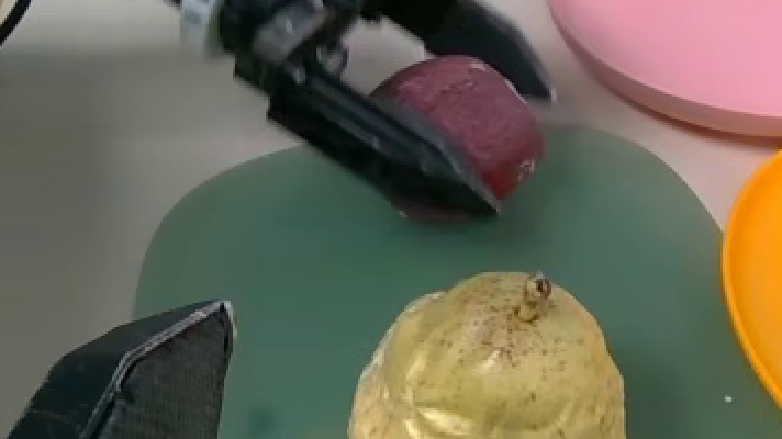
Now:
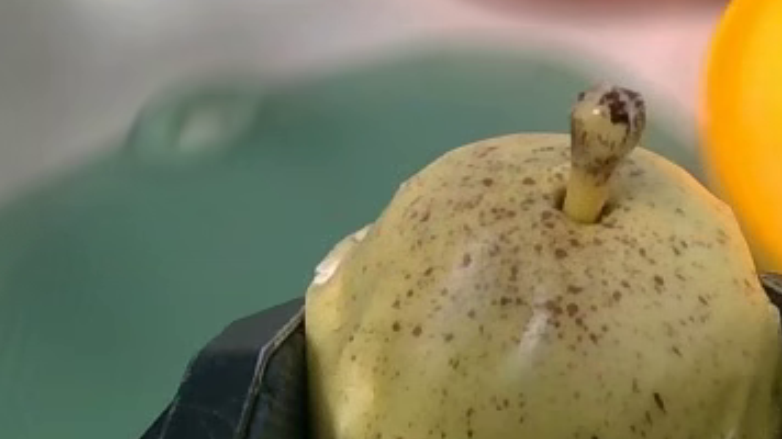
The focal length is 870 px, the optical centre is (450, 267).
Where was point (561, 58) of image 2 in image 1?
[647, 163]
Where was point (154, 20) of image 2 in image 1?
[377, 53]
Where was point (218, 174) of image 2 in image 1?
hidden
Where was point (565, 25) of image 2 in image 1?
[658, 140]
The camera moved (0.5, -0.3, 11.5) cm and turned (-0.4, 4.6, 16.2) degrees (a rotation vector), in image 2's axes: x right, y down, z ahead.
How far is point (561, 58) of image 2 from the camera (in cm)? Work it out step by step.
Same point in image 1: (647, 163)
Lens distortion: small
Without the rotation = (647, 163) rotated by (0.4, -4.6, -16.2) degrees = (539, 118)
Shift in y = 118 - 58 = 60 px
Pixels from centre = 118 - 267 = -149 px
Depth = (focal length × move down - pixels from centre × move ahead) / shift = (870 × (-0.3) - (-149) × 11.5) / 60 = (-261 - (-1713.5)) / 60 = 1452.5 / 60 = 24.2 cm
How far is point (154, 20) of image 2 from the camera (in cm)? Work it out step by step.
Same point in image 1: (377, 53)
Lens distortion: small
Without the rotation = (377, 53) rotated by (0.4, -4.6, -16.2) degrees = (248, 83)
Shift in x = 248 - 154 = 94 px
Pixels from centre = 248 - 450 = -202 px
Depth = (focal length × move right - pixels from centre × move ahead) / shift = (870 × 0.5 - (-202) × 11.5) / 94 = (435 - (-2323)) / 94 = 2758 / 94 = 29.3 cm
